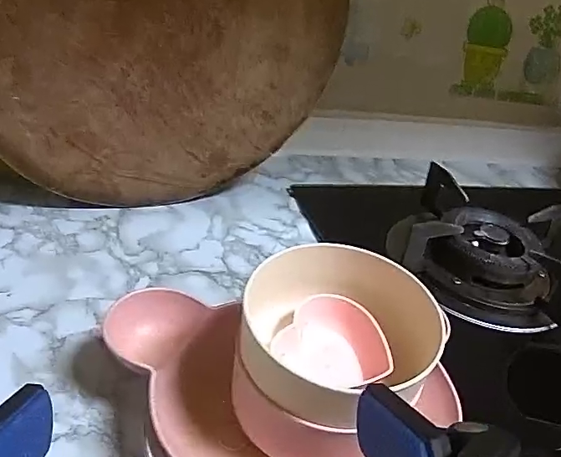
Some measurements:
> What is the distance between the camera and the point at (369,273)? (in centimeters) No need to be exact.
38 centimeters.
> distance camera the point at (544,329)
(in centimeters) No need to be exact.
54 centimeters.
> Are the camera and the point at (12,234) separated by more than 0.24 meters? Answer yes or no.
Yes.
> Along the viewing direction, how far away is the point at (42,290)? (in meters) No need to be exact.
0.49 meters.
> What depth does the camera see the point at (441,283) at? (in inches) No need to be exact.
22 inches.
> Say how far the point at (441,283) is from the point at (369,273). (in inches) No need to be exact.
8 inches.
